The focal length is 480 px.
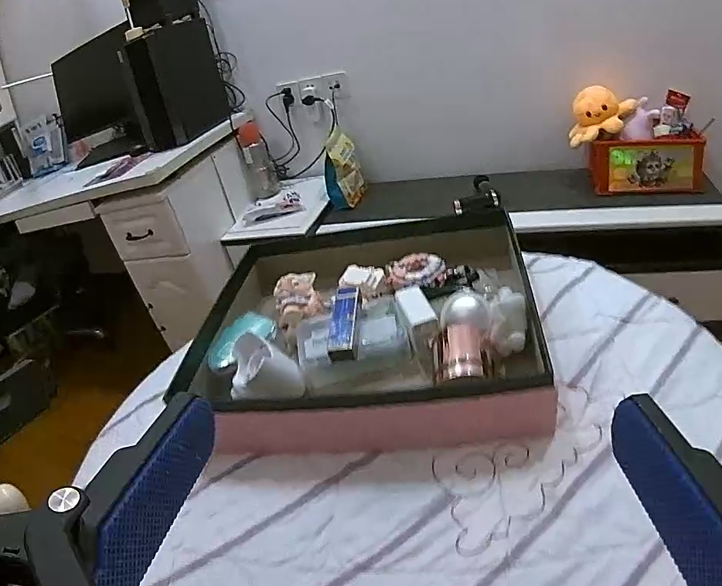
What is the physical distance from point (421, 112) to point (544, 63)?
0.409 metres

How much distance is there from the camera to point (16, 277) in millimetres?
1575

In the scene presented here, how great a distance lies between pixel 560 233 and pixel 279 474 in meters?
0.987

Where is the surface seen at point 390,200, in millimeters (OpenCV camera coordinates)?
(89, -279, 1428)

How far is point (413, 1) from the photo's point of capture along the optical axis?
119.6 centimetres

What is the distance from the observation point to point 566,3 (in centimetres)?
106.8

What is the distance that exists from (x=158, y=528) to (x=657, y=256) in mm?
1263

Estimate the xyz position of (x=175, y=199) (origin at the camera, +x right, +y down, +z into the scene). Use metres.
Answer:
(-0.512, -0.249, 1.224)

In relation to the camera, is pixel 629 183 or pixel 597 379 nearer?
pixel 597 379

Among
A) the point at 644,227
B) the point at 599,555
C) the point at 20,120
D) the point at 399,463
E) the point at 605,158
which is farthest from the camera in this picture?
the point at 20,120

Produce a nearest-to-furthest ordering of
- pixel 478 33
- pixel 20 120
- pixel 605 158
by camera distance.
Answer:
pixel 605 158, pixel 478 33, pixel 20 120

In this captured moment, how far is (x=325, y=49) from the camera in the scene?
135.6cm

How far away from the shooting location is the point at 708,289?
1033mm

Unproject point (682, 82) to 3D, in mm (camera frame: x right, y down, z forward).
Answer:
(943, -618, 1073)

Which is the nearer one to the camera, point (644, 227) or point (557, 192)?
point (644, 227)

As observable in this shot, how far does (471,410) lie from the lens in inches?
11.36

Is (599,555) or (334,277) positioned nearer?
(599,555)

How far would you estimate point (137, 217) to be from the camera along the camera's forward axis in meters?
1.244

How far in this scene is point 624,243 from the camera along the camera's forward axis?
1.084 meters

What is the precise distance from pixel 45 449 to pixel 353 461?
1675 millimetres

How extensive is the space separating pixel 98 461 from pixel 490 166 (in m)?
1.361

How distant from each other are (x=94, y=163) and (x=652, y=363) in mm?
1850

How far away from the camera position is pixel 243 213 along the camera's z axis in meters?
1.509
